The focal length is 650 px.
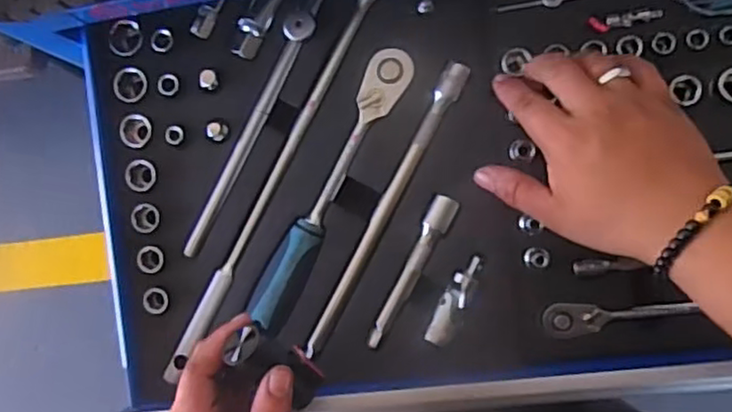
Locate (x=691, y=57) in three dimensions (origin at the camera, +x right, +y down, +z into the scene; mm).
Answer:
(215, -99, 461)

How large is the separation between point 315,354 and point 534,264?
16.9 centimetres

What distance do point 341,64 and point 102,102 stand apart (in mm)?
183

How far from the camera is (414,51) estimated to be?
0.479 m

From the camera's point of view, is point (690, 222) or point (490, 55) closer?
point (690, 222)

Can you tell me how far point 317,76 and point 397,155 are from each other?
8.3 cm

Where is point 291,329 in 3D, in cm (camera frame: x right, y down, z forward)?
(-5.6, 9.2, 47.7)

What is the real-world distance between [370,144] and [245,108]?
0.098 m

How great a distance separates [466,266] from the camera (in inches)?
18.77

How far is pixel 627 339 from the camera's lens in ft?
1.574

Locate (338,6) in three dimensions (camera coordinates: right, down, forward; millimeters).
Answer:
(-22, -146, 481)

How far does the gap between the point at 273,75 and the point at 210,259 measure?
0.147 metres

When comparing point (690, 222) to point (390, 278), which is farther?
point (390, 278)

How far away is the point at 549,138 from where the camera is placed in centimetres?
41.4

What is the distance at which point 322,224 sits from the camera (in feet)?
1.580

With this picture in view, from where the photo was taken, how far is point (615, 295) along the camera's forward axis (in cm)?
47.1

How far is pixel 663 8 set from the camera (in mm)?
470

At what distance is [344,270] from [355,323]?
0.040 metres

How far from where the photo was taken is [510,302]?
18.55 inches

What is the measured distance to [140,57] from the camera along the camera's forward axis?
0.477m

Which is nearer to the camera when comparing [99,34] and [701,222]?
[701,222]
